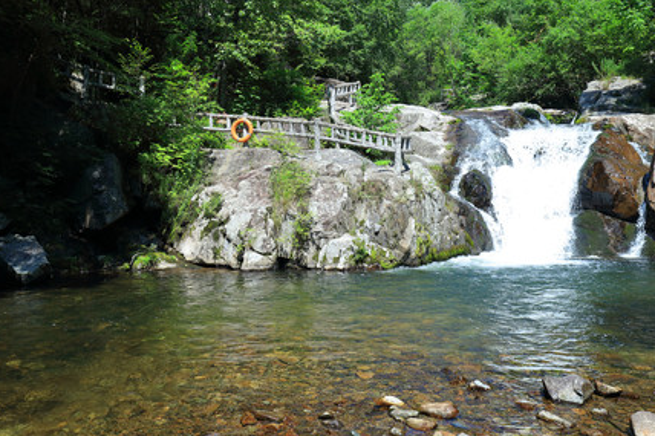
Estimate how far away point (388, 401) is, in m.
4.359
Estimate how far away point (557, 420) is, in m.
3.926
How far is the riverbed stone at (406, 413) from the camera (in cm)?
414.3
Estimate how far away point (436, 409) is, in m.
4.125
